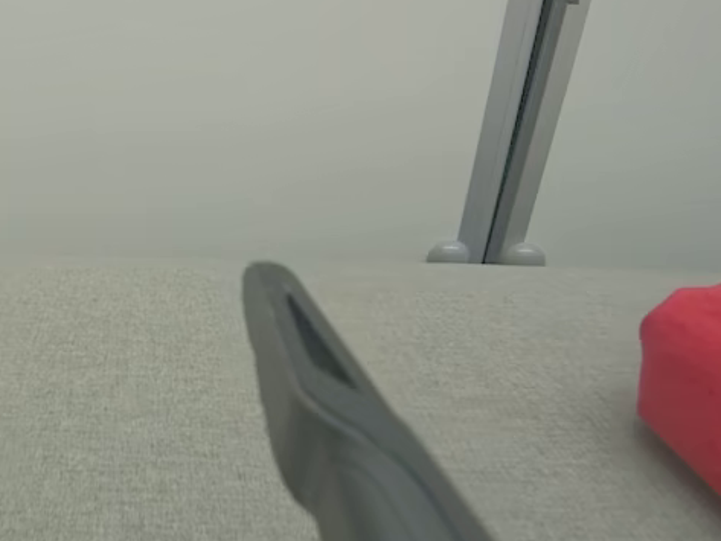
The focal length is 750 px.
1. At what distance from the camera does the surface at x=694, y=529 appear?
29.1 centimetres
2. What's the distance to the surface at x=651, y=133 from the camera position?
76.1 centimetres
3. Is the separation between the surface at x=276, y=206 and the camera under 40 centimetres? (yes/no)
no
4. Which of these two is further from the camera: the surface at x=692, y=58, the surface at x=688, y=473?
the surface at x=692, y=58
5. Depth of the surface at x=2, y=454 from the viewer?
25.8 centimetres
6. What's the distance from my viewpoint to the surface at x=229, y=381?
32.0 centimetres
